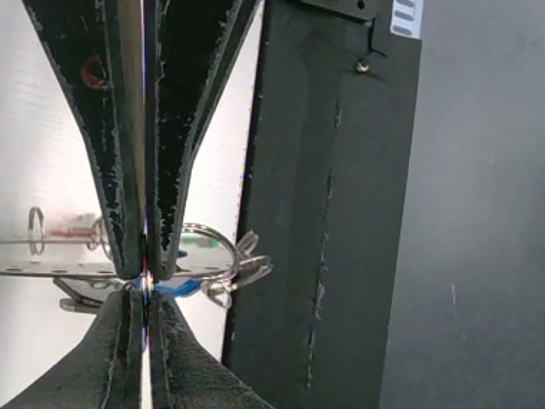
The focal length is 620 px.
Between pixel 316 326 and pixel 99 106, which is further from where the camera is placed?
pixel 316 326

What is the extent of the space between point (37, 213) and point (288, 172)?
16.9cm

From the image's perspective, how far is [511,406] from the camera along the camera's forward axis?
0.543 m

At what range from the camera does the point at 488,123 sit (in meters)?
0.523

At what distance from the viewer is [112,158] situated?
118 millimetres

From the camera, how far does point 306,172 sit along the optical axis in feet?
1.421

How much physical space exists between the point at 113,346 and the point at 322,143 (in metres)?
0.350

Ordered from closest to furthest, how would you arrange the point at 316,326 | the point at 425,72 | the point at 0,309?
the point at 0,309, the point at 316,326, the point at 425,72

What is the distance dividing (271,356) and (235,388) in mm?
341

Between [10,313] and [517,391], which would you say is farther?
[517,391]

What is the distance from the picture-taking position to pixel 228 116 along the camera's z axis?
0.402m

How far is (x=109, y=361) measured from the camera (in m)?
0.094

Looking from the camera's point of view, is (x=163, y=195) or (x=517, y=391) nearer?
(x=163, y=195)

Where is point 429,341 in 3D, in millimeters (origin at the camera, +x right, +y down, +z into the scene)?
(116, 104, 495)

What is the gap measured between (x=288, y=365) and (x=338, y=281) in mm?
69

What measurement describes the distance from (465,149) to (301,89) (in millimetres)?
154

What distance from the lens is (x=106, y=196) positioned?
0.405 feet

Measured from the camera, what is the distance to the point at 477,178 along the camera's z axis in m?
0.517

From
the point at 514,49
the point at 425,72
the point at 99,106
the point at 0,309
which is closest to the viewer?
the point at 99,106

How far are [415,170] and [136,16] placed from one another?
392mm

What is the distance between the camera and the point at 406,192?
1.574 ft

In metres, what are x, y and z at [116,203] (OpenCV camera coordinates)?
(-0.032, 0.000, 0.125)

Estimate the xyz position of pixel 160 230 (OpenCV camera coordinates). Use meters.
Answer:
(-0.024, 0.006, 0.130)
